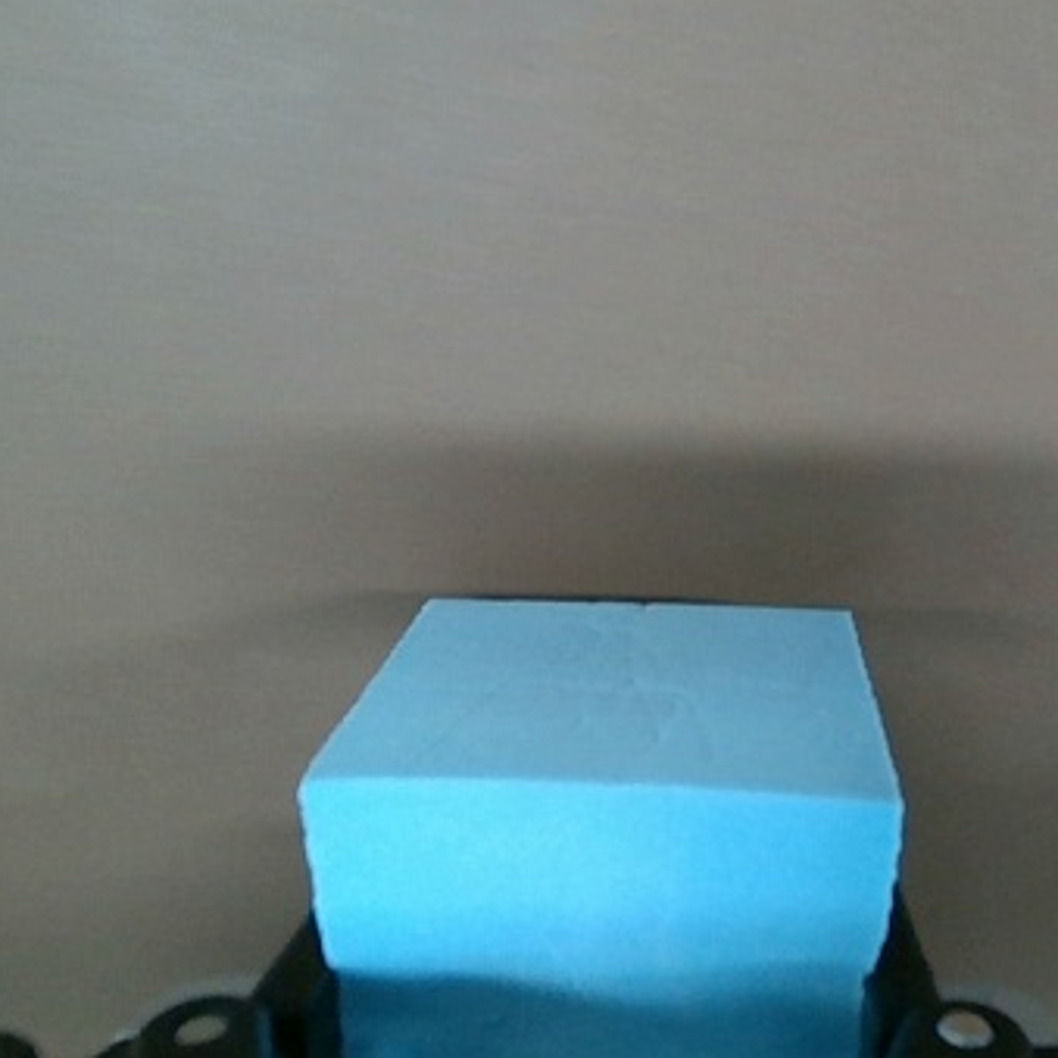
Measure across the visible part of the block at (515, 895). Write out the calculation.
Real size ≈ 6.0 cm
Endpoints: (313, 895), (891, 895)
Size in the image = 891 - 313 = 578 px
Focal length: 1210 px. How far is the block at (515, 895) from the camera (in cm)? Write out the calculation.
Depth = focal length × real size / size in the image = 1210 × 6.0 / 578 = 12.6 cm
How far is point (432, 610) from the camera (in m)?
0.168
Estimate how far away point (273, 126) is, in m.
0.175
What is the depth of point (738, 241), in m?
0.184
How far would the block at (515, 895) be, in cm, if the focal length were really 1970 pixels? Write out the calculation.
Depth = focal length × real size / size in the image = 1970 × 6.0 / 578 = 20.4 cm
